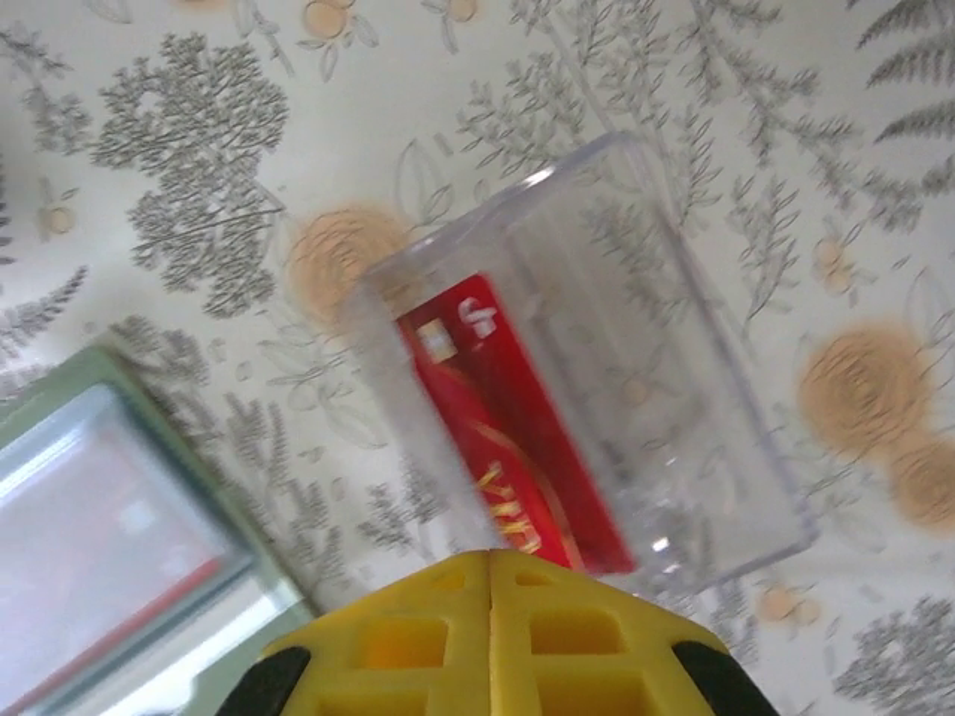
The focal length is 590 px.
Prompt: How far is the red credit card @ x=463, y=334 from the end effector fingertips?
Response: 71 mm.

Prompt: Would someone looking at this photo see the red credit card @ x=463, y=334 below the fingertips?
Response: No.

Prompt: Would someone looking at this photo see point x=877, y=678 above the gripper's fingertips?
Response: No.

